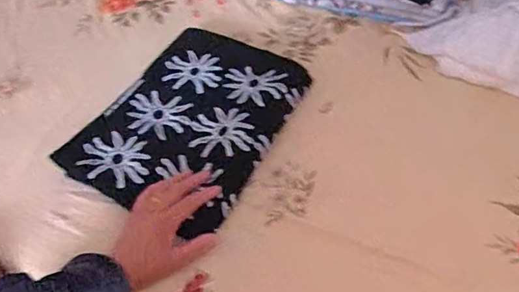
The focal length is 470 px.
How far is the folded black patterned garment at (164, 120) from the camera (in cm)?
67.9
